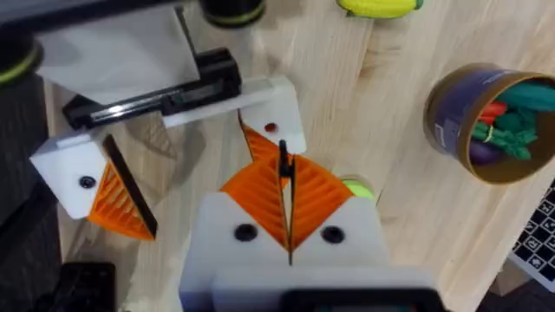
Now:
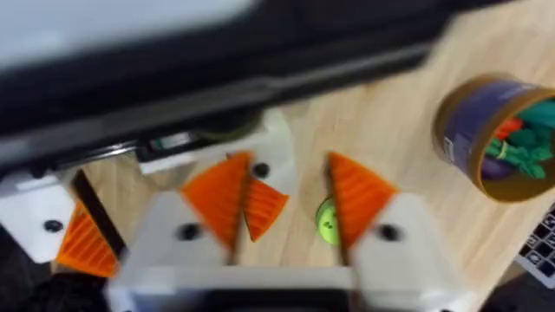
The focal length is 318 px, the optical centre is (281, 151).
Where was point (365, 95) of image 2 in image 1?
[358, 85]
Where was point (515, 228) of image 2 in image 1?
[510, 218]
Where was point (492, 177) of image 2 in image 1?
[482, 160]
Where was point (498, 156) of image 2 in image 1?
[485, 139]
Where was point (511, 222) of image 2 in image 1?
[505, 212]
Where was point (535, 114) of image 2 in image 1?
[518, 97]
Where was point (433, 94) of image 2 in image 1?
[422, 84]
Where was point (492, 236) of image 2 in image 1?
[489, 227]
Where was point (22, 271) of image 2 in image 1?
[21, 285]
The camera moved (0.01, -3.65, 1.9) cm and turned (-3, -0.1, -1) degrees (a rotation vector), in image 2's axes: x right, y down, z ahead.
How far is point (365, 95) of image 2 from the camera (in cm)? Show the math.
Match in image 1: (358, 85)
Lens distortion: small
Corrected for the turn = (358, 85) rotated by (3, 0.1, 1) degrees = (361, 69)
Parallax in y = 69 - 95 = -26 px
Pixels from centre = 69 - 151 = -82 px
Depth = (focal length * move down - pixels from centre * move ahead) / parallax = (318 * (-3.65) - (-82) * 1.9) / (-26) = (-1160.7 - (-155.8)) / (-26) = -1004.9 / (-26) = 38.6 cm
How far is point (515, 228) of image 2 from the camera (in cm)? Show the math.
Match in image 1: (510, 218)
Lens distortion: small
Corrected for the turn = (510, 218) rotated by (3, 0.1, 1) degrees = (508, 205)
Parallax in y = 205 - 228 = -23 px
Pixels from centre = 205 - 151 = 54 px
Depth = (focal length * move down - pixels from centre * move ahead) / parallax = (318 * (-3.65) - 54 * 1.9) / (-23) = (-1160.7 - 102.6) / (-23) = -1263.3 / (-23) = 54.9 cm
